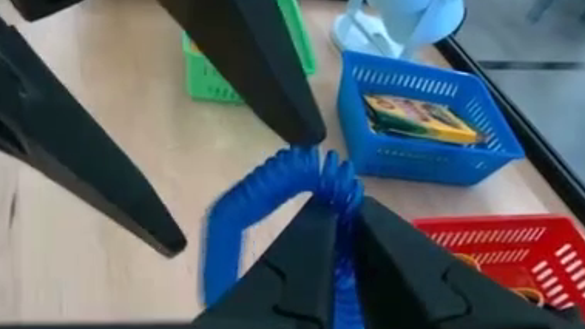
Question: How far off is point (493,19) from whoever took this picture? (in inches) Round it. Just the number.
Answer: 115

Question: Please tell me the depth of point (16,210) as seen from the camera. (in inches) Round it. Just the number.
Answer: 13

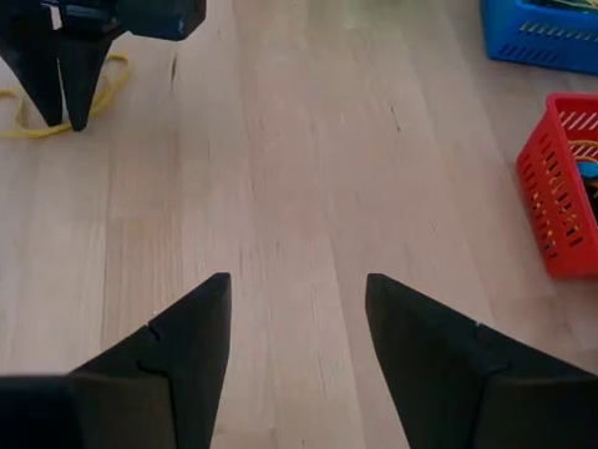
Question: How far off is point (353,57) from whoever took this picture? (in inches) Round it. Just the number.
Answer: 13

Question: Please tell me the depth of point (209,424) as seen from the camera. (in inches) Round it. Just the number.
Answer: 3

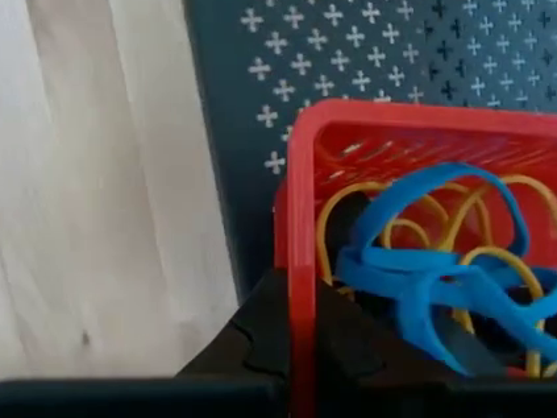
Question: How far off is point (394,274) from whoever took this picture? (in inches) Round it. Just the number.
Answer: 5

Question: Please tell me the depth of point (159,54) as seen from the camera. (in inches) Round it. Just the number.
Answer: 11

